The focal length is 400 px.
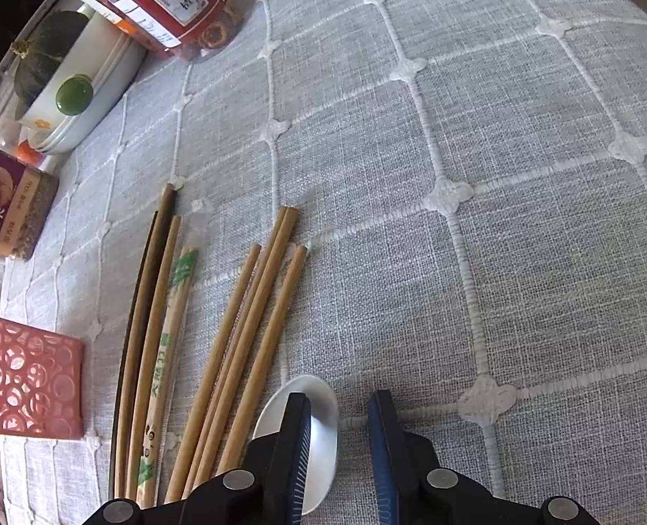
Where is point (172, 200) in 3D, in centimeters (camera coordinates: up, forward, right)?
(3.7, 21.5, -8.7)

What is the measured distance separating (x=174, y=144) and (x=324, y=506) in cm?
22.3

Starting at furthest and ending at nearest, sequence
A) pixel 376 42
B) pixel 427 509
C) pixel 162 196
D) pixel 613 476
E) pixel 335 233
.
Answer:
pixel 162 196 → pixel 376 42 → pixel 335 233 → pixel 613 476 → pixel 427 509

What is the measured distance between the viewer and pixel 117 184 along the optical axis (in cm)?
26.2

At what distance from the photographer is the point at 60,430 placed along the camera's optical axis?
192mm

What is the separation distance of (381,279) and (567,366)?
0.070 meters

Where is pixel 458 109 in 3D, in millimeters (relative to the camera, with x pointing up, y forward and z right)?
(62, 145, 53)

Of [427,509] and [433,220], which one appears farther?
[433,220]

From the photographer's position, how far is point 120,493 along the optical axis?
16.4cm

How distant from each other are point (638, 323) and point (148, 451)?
0.203 metres

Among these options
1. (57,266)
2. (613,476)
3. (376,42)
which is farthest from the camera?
(57,266)

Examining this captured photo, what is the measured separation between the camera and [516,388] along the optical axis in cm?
10.4

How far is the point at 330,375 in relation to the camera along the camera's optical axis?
0.137m

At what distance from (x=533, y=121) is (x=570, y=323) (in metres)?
0.076

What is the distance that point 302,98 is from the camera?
192 mm

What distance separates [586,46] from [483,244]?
105 millimetres

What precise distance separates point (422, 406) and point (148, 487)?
13.4cm

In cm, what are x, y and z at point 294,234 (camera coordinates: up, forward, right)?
(1.2, 16.5, -1.2)

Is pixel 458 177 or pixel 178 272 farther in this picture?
pixel 178 272

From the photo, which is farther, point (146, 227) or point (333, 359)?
point (146, 227)

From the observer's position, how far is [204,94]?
0.240m

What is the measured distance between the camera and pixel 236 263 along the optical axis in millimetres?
177

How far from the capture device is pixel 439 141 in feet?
0.476
